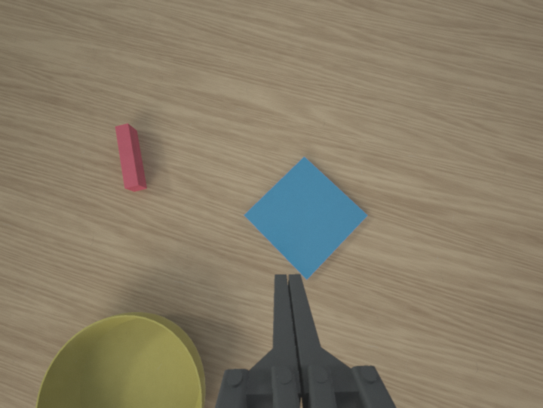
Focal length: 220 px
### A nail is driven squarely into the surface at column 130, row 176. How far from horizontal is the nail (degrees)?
90°

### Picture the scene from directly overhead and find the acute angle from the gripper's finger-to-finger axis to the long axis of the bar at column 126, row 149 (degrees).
76°

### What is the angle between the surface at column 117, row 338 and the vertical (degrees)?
90°

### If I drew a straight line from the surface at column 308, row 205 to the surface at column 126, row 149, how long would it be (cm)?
18.3 cm

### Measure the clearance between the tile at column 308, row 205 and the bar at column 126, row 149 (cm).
10.2 cm

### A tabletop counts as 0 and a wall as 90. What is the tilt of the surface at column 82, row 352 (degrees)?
58°

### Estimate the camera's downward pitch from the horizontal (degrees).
80°

